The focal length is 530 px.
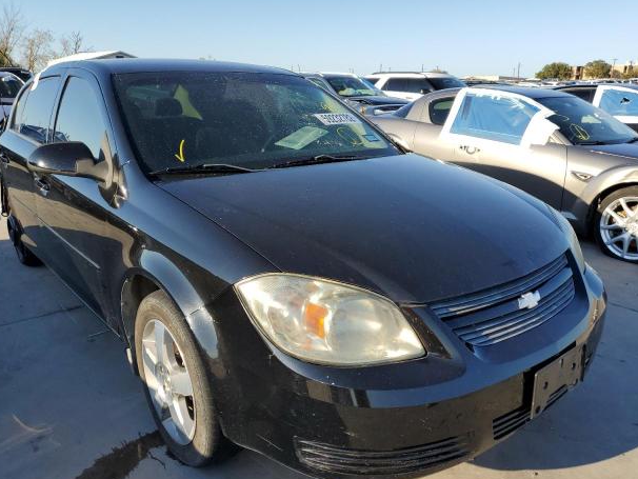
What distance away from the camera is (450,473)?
2120mm

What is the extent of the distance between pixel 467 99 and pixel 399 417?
16.3 feet

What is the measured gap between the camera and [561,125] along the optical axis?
16.8ft

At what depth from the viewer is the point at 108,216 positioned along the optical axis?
2.33 metres

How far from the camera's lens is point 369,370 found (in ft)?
5.12

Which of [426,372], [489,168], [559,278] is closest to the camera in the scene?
[426,372]

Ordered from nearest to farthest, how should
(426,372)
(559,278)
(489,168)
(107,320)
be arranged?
1. (426,372)
2. (559,278)
3. (107,320)
4. (489,168)

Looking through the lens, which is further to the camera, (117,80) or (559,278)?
(117,80)

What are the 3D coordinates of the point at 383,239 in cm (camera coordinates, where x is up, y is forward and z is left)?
(0, 187, -23)

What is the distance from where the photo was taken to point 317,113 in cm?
304

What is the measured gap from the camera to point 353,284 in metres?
1.64

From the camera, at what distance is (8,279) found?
4140mm

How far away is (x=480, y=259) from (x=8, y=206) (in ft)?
13.2

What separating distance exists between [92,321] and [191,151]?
158 centimetres

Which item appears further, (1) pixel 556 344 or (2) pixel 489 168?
(2) pixel 489 168

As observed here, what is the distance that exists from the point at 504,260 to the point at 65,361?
238cm

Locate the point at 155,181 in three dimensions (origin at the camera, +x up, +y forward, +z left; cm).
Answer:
(24, 219, 67)

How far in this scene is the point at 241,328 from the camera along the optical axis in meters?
1.66

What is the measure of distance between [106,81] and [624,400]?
2992 mm

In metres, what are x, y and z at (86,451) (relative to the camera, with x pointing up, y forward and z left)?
(-0.89, 2.24, 0.97)

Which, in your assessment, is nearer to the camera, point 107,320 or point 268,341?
point 268,341

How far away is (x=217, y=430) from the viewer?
188 centimetres

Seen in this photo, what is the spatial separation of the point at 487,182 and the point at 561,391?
111 cm
